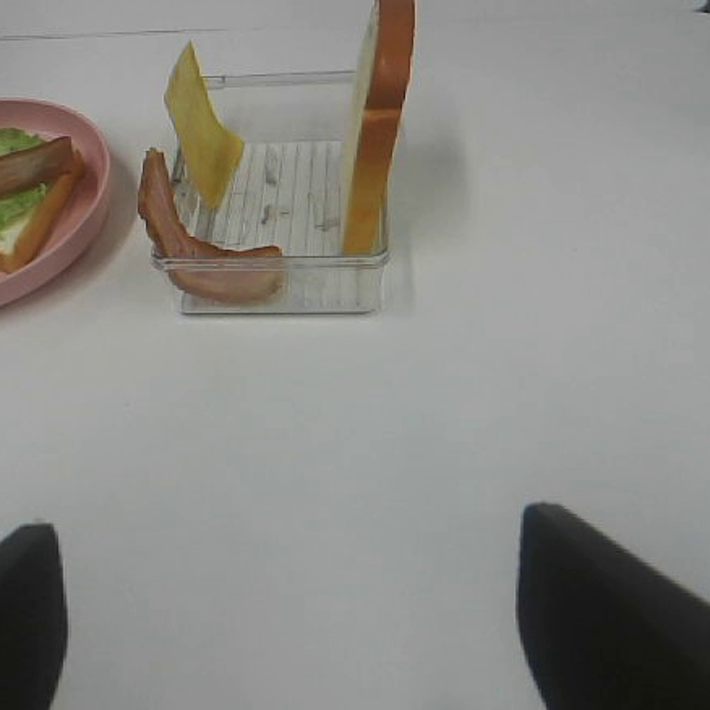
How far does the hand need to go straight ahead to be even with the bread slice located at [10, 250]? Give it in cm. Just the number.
39
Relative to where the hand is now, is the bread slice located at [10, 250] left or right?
left
